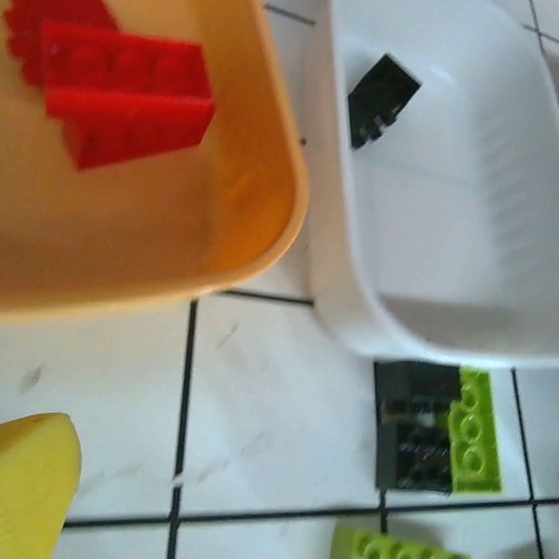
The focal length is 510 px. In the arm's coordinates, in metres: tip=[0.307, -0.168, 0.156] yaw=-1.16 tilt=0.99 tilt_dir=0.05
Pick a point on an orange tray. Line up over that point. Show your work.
Orange tray: pixel (19, 231)
Where the gripper would land: (164, 467)
Offset right in the picture ≈ -0.073 m
Offset up in the picture ≈ 0.092 m
Picture right, in the arm's axes = (cos(yaw), sin(yaw)) = (cos(-1.16), sin(-1.16)) = (0.399, -0.917)
Picture up, in the arm's axes = (-sin(yaw), cos(yaw)) = (0.917, 0.399)
Move = offset right × picture right + offset up × picture up = -0.073 × (0.399, -0.917) + 0.092 × (0.917, 0.399) = (0.055, 0.104) m
Goal = tip + move = (0.307, -0.168) + (0.055, 0.104) = (0.362, -0.064) m
Distance to move = √(0.055² + 0.104²) = 0.118 m
Lined up to begin with (within 0.02 m)? 0.118 ≥ 0.02, so no
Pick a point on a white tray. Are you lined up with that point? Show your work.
White tray: pixel (454, 251)
Where the gripper would land: (164, 467)
Offset right in the picture ≈ 0.163 m
Offset up in the picture ≈ 0.131 m
Picture right, in the arm's axes = (cos(yaw), sin(yaw)) = (cos(-1.16), sin(-1.16)) = (0.399, -0.917)
Picture up, in the arm's axes = (-sin(yaw), cos(yaw)) = (0.917, 0.399)
Move = offset right × picture right + offset up × picture up = 0.163 × (0.399, -0.917) + 0.131 × (0.917, 0.399) = (0.185, -0.097) m
Goal = tip + move = (0.307, -0.168) + (0.185, -0.097) = (0.492, -0.265) m
Distance to move = √(0.185² + (-0.097)²) = 0.209 m
Lined up (within 0.02 m)? 0.209 ≥ 0.02, so no
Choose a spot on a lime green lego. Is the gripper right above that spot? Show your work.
Lime green lego: pixel (473, 440)
Where the gripper would land: (164, 467)
Offset right in the picture ≈ 0.156 m
Offset up in the picture ≈ 0.016 m
Picture right, in the arm's axes = (cos(yaw), sin(yaw)) = (cos(-1.16), sin(-1.16)) = (0.399, -0.917)
Picture up, in the arm's axes = (-sin(yaw), cos(yaw)) = (0.917, 0.399)
Move = offset right × picture right + offset up × picture up = 0.156 × (0.399, -0.917) + 0.016 × (0.917, 0.399) = (0.077, -0.137) m
Goal = tip + move = (0.307, -0.168) + (0.077, -0.137) = (0.384, -0.305) m
Distance to move = √(0.077² + (-0.137)²) = 0.157 m
Lined up (within 0.02 m)? 0.157 ≥ 0.02, so no
